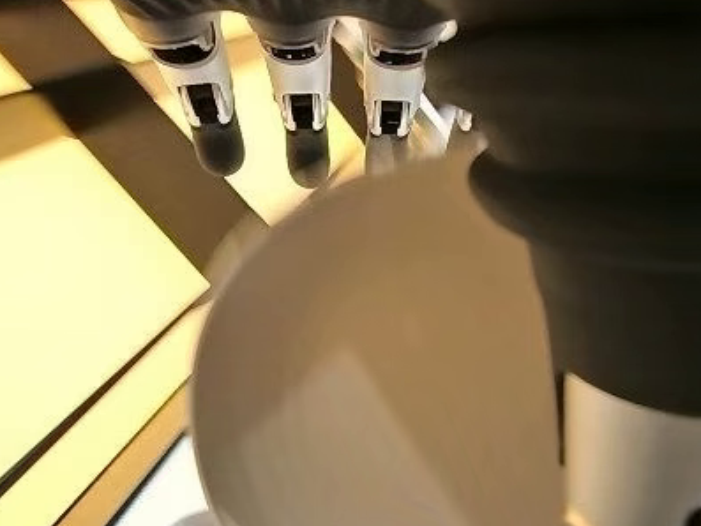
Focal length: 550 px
How much distance lies between the point at (290, 313) and the point at (216, 150), point to point, in millimeters? Number only. -> 50
Is the point at (216, 150) nearer to the camera than the point at (583, 306), or the other way round? -> point at (583, 306)
Looking at this photo, what's the depth of the point at (650, 247), in millimeters? Number only. -> 56
